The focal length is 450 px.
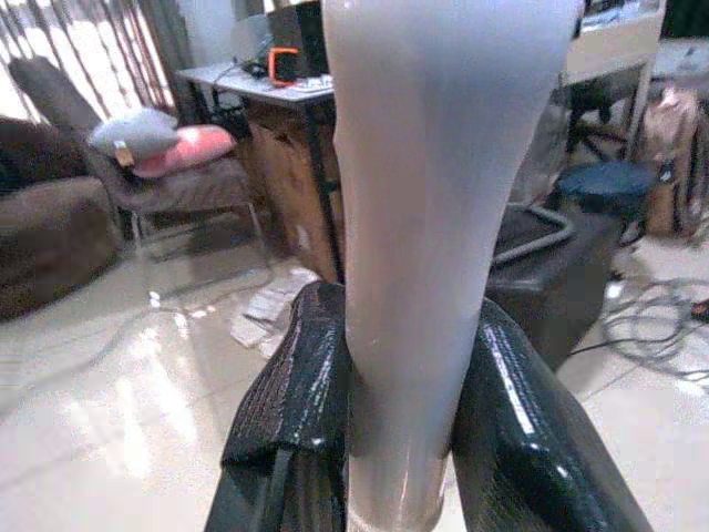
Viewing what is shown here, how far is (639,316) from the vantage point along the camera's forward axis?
112.9cm

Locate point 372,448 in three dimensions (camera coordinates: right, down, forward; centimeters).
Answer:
(0.3, 3.1, 7.7)

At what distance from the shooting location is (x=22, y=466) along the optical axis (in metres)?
1.01

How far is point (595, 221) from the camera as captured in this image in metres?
1.01

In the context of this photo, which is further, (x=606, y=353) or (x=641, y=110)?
(x=641, y=110)

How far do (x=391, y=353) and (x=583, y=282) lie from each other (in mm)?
1017

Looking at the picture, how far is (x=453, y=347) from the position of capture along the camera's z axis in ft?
0.22

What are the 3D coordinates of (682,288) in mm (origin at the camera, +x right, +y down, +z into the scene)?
(866, 60, 1191)

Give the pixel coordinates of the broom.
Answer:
[425,221]

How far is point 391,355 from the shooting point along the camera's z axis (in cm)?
6.6

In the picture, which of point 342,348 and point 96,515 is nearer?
point 342,348

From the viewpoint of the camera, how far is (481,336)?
0.07 meters

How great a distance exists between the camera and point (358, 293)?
6.4 centimetres

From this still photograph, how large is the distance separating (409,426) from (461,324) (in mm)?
21

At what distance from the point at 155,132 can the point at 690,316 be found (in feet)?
4.96

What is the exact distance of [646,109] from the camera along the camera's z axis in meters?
1.33

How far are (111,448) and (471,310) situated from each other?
1.18m
